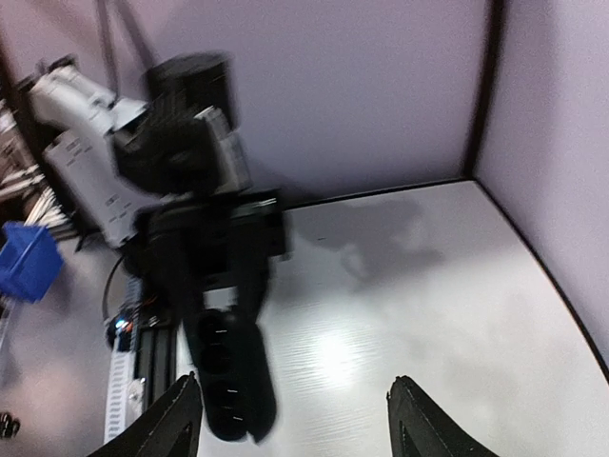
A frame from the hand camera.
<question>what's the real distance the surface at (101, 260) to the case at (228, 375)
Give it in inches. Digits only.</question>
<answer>26.5</answer>
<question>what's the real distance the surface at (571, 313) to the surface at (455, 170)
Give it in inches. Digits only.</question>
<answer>18.6</answer>
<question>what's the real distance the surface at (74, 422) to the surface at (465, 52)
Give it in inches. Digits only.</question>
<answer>40.7</answer>
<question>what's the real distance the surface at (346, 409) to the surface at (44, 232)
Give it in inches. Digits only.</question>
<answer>28.3</answer>
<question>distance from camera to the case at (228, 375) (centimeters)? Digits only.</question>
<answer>13.6</answer>
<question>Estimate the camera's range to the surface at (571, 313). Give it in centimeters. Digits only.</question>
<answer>44.9</answer>
